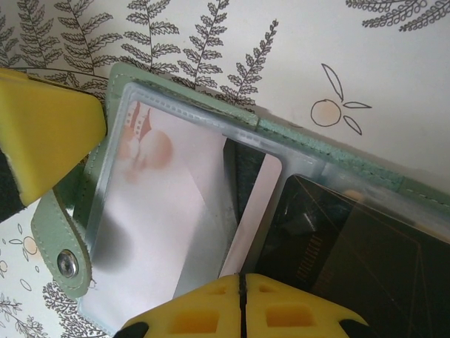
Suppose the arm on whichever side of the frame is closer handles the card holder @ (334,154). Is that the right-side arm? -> yes
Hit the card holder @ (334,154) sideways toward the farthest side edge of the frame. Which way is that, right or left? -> left
